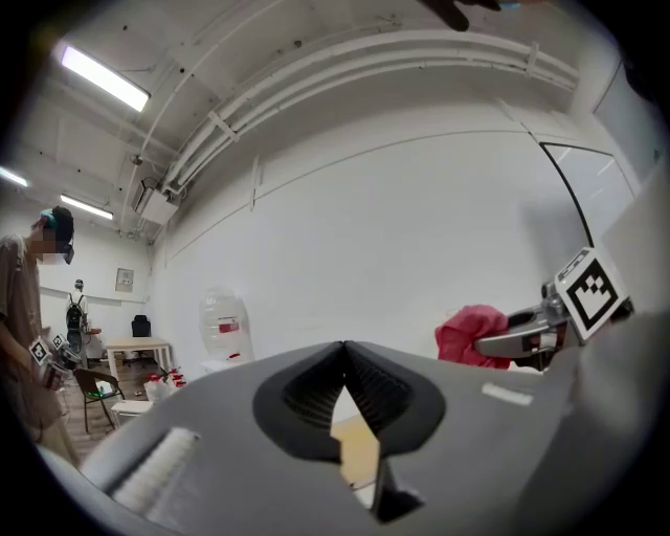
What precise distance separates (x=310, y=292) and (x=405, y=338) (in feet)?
1.808

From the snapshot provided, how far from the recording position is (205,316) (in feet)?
2.669

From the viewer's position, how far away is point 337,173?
96.8 cm

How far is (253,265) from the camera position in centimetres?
107.8

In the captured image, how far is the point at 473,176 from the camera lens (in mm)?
656

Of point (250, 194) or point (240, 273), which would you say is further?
point (250, 194)

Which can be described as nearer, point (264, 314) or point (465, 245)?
point (465, 245)

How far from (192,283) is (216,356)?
1156 millimetres

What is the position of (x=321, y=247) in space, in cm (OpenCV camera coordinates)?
(-8.7, -10.8, 90.3)

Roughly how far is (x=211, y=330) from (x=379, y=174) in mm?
1429

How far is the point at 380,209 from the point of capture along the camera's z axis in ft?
2.690

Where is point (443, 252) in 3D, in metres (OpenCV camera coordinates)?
(0.510, -0.064, 0.671)

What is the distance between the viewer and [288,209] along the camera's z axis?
105.6cm

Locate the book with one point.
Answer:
[357, 454]

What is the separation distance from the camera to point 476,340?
0.489 ft

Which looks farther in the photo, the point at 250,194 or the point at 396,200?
the point at 250,194

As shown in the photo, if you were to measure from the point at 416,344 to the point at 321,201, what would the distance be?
3.175 ft

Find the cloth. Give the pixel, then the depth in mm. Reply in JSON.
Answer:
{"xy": [471, 331], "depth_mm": 150}

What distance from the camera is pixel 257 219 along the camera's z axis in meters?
1.165
